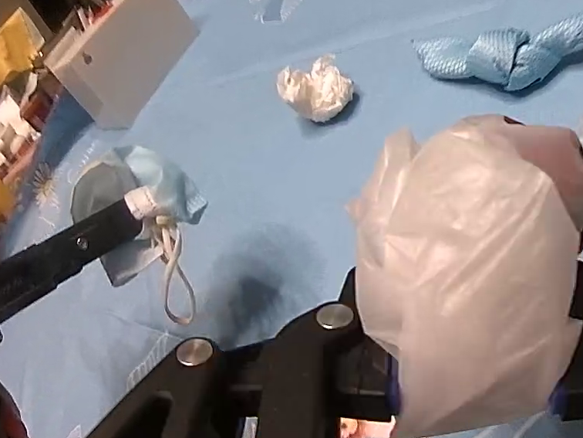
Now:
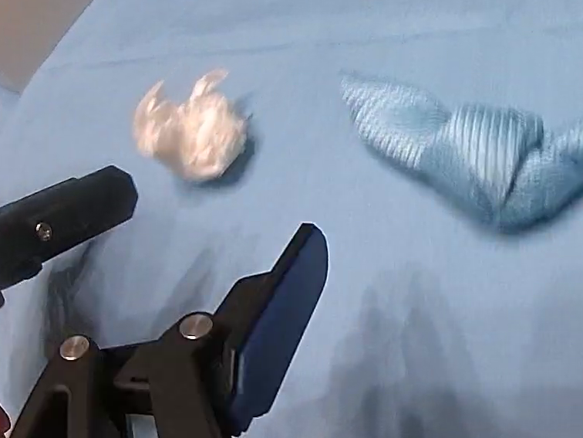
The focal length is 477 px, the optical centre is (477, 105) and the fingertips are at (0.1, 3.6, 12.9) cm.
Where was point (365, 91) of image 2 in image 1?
[427, 44]
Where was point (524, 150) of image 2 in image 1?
[518, 44]
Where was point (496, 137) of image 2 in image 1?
[502, 39]
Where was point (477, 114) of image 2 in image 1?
[492, 33]
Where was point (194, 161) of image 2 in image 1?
[322, 103]
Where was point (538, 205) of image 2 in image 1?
[530, 71]
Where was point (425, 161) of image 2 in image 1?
[467, 66]
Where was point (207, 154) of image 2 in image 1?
[331, 98]
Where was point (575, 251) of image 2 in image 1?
[558, 96]
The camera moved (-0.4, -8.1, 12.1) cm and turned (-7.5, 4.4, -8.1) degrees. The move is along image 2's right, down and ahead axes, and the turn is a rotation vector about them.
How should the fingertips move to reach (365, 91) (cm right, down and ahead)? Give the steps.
Match in image 1: (427, 44)
Lens distortion: small
Corrected for the turn = (427, 44) rotated by (7.5, -4.4, 8.1) degrees = (402, -31)
Disparity in y = -31 - 91 = -122 px
Pixels from centre = -31 - 105 = -136 px
Depth = (focal length * move down - pixels from centre * move ahead) / disparity = (477 * (-8.1) - (-136) * 12.1) / (-122) = (-3863.7 - (-1645.6)) / (-122) = -2218.1 / (-122) = 18.2 cm
Right of the camera = (x - centre x) * depth / focal length = (365 - 477) * 18.2 / 477 = -4.3 cm
Down from the camera = (y - centre y) * depth / focal length = (91 - 105) * 18.2 / 477 = -0.5 cm
Offset = (right, down, depth) - fingertips = (-4.3, -0.5, 18.2) - (0.1, 3.6, 12.9) = (-4.4, -4.1, 5.3) cm
Between the fingers? no
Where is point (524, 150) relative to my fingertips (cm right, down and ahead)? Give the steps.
Match in image 1: (518, 44)
Lens distortion: small
Corrected for the turn = (518, 44) rotated by (7.5, -4.4, 8.1) degrees = (495, -16)
Disparity in y = -16 - 150 = -166 px
Pixels from centre = -16 - 105 = -121 px
Depth = (focal length * move down - pixels from centre * move ahead) / disparity = (477 * (-8.1) - (-121) * 12.1) / (-166) = (-3863.7 - (-1464.1)) / (-166) = -2399.6 / (-166) = 14.5 cm
Right of the camera = (x - centre x) * depth / focal length = (524 - 477) * 14.5 / 477 = 1.4 cm
Down from the camera = (y - centre y) * depth / focal length = (150 - 105) * 14.5 / 477 = 1.4 cm
Offset = (right, down, depth) - fingertips = (1.4, 1.4, 14.5) - (0.1, 3.6, 12.9) = (1.3, -2.2, 1.6) cm
Between the fingers? no
